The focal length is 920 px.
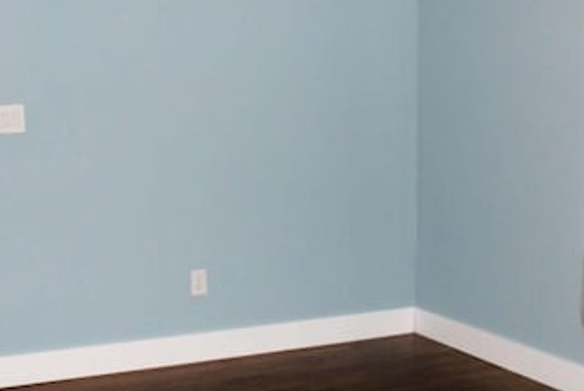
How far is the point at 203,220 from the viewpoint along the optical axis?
4.22 meters

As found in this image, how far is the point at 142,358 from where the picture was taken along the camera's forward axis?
414 centimetres

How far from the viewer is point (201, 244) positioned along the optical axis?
4.22m

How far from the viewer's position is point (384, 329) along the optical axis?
4712mm

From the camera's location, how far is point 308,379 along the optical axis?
407 centimetres

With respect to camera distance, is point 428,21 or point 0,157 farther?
point 428,21

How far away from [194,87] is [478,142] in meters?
1.33

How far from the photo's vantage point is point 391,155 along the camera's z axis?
465 centimetres

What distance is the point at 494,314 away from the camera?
427 centimetres

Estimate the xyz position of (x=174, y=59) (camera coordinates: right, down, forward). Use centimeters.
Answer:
(-52, -60, 406)

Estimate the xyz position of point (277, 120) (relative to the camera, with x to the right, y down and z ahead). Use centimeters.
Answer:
(-7, -35, 433)

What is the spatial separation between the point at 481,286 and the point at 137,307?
1.59 meters

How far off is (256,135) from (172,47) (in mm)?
579

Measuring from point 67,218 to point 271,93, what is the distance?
3.65 ft

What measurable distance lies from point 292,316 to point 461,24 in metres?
1.60

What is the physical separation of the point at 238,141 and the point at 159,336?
3.16 ft

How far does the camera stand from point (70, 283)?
3970mm

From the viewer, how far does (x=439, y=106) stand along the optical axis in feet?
14.9

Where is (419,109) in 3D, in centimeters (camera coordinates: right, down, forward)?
(64, -43, 468)
